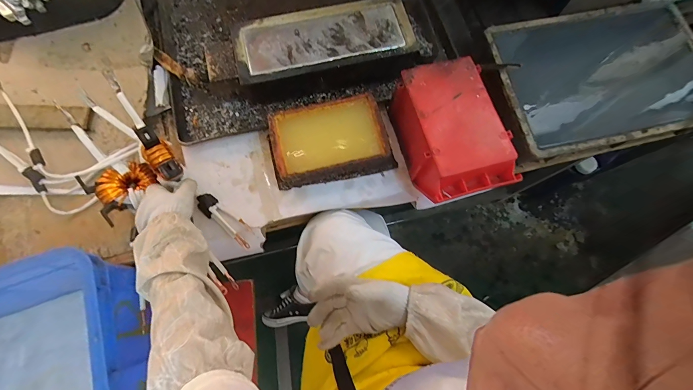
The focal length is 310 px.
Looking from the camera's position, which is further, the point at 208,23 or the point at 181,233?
the point at 208,23

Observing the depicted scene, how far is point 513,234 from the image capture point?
141.1 centimetres

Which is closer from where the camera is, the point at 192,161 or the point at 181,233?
the point at 181,233

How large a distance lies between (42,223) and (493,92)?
2.975 feet

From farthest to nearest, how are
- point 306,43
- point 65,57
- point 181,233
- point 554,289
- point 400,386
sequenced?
point 554,289 > point 65,57 > point 306,43 > point 181,233 > point 400,386

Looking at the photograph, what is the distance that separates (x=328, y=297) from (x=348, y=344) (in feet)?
0.36

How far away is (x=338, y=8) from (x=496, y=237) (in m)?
1.19

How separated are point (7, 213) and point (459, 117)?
0.85 meters

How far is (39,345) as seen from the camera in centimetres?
55.6

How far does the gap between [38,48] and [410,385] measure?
981 millimetres

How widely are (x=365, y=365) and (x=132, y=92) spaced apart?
676 millimetres

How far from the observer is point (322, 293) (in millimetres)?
439

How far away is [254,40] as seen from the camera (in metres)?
0.58

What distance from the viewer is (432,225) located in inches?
53.91

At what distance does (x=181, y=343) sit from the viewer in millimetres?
306

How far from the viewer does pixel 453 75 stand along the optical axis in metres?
0.54

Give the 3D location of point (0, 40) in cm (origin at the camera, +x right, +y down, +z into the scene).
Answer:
(-77.6, -34.6, 68.9)

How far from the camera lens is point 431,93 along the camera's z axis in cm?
51.7

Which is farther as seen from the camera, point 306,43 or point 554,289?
point 554,289

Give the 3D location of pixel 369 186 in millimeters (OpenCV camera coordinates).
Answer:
(44, -16, 593)

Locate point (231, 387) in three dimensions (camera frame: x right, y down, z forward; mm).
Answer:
(-104, 176, 280)

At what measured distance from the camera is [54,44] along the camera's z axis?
0.68 meters

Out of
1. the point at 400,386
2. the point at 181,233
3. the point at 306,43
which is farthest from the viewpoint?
the point at 306,43
